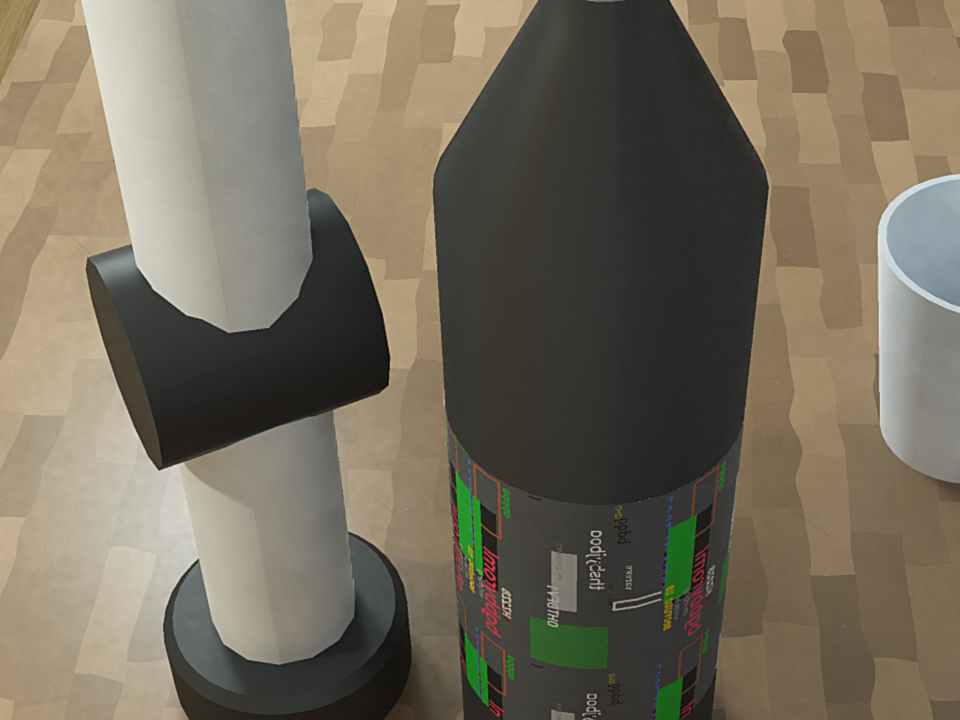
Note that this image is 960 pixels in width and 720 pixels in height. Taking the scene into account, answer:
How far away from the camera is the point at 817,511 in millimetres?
668

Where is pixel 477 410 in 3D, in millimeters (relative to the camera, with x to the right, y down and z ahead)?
(-1, 14, 462)

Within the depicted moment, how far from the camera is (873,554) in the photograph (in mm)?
651

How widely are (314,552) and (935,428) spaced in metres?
0.26

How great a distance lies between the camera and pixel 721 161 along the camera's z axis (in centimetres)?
41.8

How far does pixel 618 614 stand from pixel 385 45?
50.4cm

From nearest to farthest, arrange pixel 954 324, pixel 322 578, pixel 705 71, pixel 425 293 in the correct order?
1. pixel 705 71
2. pixel 322 578
3. pixel 954 324
4. pixel 425 293

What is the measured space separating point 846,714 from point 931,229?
0.20m

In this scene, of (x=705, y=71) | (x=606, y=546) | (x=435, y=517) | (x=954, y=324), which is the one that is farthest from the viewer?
(x=435, y=517)

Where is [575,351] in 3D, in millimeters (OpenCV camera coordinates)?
(24, -2, 427)

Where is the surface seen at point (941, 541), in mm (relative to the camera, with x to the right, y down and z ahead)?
(178, 70, 655)

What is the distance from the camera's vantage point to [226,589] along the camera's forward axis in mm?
557

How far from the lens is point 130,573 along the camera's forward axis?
65.4 centimetres

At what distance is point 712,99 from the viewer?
0.42m

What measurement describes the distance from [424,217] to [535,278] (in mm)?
403

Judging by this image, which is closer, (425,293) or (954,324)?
(954,324)

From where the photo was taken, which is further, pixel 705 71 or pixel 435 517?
pixel 435 517

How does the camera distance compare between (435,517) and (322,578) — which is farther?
(435,517)

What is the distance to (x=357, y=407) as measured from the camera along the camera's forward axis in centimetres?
71.8

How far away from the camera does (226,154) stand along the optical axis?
433 mm

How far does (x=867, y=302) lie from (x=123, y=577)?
13.64 inches

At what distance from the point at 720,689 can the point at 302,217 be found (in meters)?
0.25

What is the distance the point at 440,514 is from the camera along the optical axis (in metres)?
0.67
